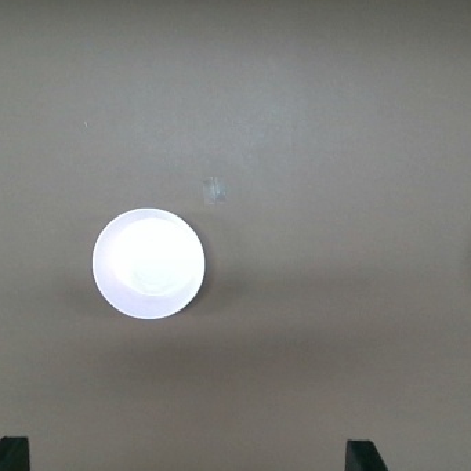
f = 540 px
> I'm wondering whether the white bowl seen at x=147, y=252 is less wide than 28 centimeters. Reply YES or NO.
YES
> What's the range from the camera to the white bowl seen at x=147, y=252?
60 centimeters
